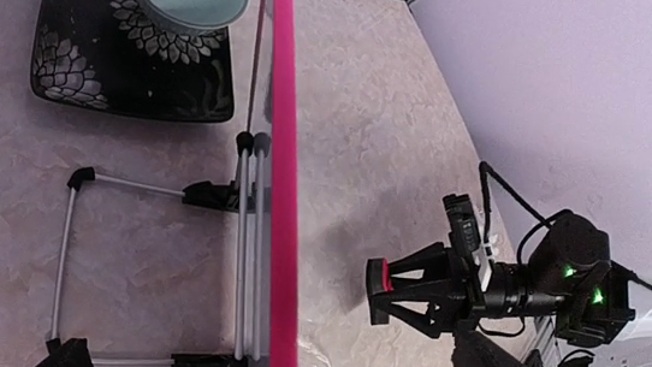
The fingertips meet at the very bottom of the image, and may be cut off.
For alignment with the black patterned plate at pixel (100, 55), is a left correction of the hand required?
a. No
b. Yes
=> b.
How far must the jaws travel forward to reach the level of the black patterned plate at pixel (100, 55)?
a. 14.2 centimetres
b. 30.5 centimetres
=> b.
